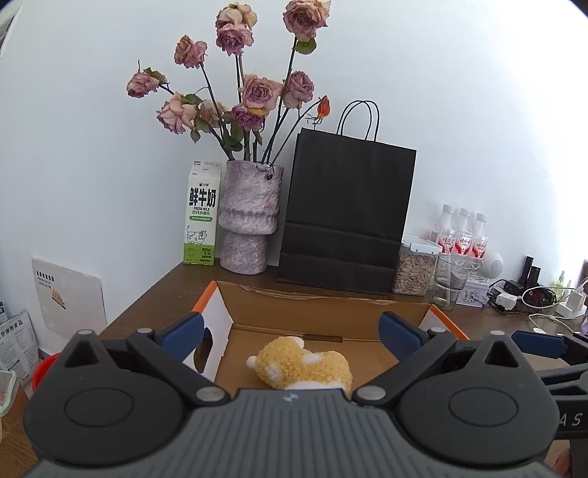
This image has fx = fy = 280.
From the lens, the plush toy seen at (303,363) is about 24.6 centimeters away.
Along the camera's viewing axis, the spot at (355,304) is 37.6 centimeters out.
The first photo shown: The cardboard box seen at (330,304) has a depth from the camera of 37.5 centimeters.
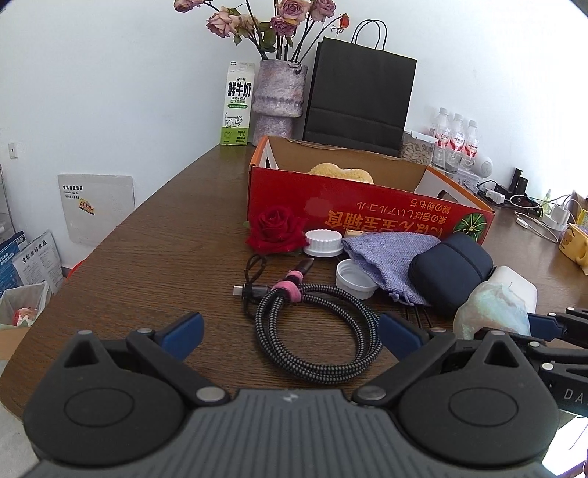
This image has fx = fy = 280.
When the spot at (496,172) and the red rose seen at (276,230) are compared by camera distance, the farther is the spot at (496,172).
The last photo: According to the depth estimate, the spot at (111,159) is 79.6 centimeters from the camera.
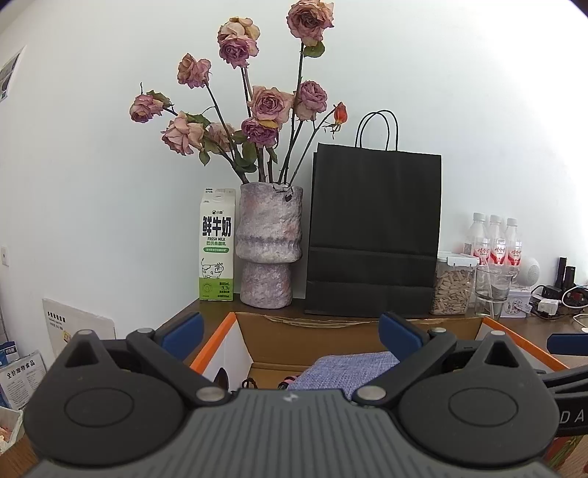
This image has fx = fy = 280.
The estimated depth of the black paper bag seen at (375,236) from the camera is 49.6 centimeters.
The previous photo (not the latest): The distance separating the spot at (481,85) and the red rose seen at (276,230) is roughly 90.3 centimeters.
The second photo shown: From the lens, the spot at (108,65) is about 62.0 centimeters away.
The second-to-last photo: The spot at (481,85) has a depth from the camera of 62.4 centimeters.
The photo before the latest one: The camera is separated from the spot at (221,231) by 29.4 centimeters.
